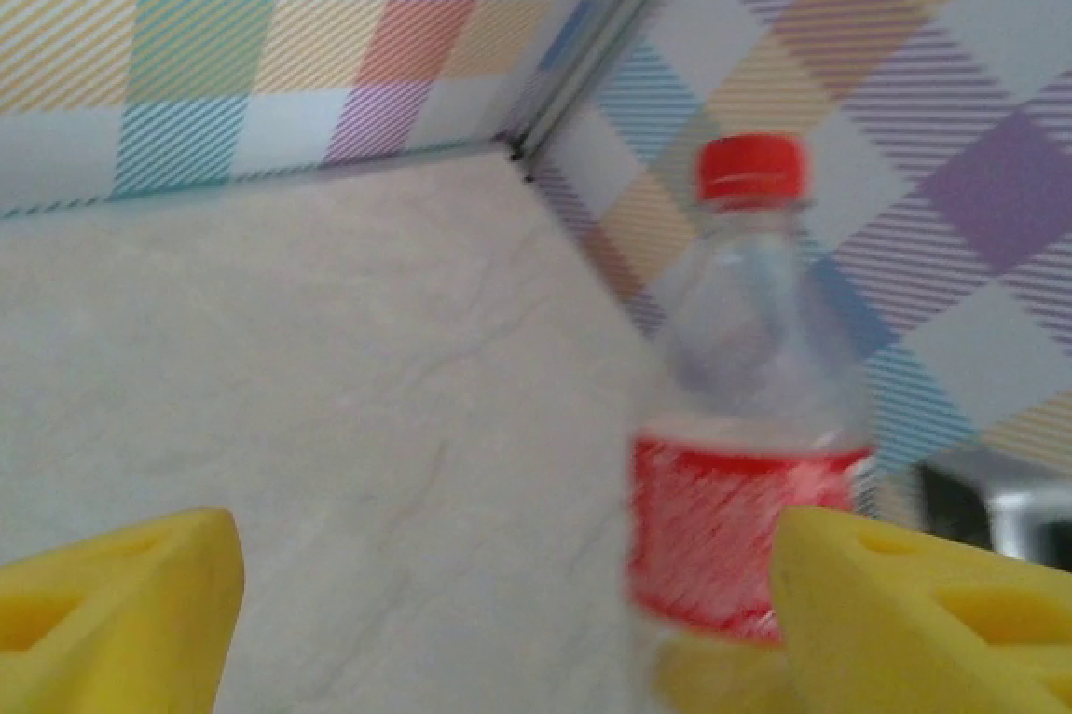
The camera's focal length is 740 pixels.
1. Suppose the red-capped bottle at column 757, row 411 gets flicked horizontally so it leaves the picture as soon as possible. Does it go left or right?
Right.
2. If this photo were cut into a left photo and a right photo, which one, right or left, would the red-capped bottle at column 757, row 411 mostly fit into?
Right.
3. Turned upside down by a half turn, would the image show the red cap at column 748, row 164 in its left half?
Yes.
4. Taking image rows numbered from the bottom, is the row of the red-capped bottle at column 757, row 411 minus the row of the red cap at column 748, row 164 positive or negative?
Negative.
